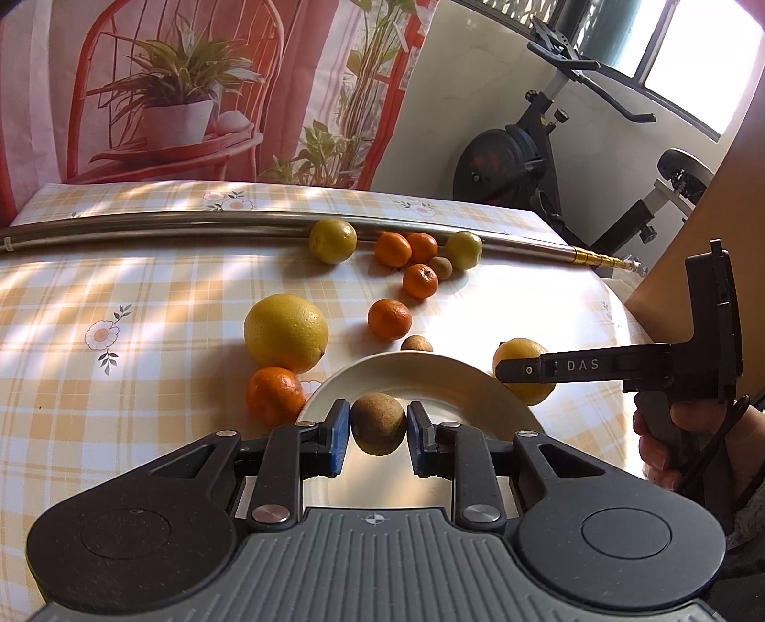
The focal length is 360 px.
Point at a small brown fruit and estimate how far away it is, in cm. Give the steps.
Position in the image: (378, 422)
Opposite edges: (372, 393), (384, 454)
Size in the image = sqrt((384 - 372)**2 + (454 - 393)**2) = 62 px
Physical size ~ 2.6 cm
Depth = focal length * physical size / size in the image = 360 * 2.6 / 62 = 15.1 cm
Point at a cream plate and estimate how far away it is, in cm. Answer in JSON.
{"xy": [455, 392], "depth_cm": 27.8}
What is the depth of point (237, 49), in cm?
46.8
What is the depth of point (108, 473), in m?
0.162
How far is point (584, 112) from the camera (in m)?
1.083
